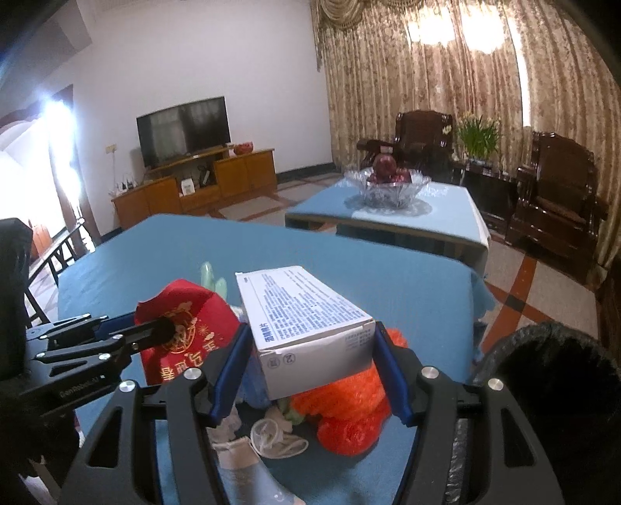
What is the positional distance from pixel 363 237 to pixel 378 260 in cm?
19.9

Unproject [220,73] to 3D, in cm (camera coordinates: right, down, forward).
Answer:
(-117.8, -249.5, 220.2)

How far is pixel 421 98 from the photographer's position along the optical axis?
6.755 feet

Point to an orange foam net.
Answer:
[345,407]

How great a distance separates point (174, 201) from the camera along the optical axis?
7.601 ft

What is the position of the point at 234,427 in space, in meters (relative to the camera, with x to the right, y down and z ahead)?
(-0.069, 0.147, 0.171)

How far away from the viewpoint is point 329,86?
122.52 inches

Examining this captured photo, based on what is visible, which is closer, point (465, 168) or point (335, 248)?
point (335, 248)

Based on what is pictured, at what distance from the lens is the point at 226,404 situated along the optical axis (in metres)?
0.070

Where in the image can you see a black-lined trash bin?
(550, 381)

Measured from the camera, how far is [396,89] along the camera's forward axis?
7.490 ft

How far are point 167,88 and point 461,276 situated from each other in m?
3.325

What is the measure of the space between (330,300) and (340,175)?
3817mm

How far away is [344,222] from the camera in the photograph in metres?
0.622

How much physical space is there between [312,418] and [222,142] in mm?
3052

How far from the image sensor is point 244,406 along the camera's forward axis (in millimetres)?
209

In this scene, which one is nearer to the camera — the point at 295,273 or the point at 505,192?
the point at 295,273

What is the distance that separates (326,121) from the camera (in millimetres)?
3461

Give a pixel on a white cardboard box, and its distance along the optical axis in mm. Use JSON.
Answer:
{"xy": [306, 322], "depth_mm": 109}

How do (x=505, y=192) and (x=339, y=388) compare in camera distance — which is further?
(x=505, y=192)
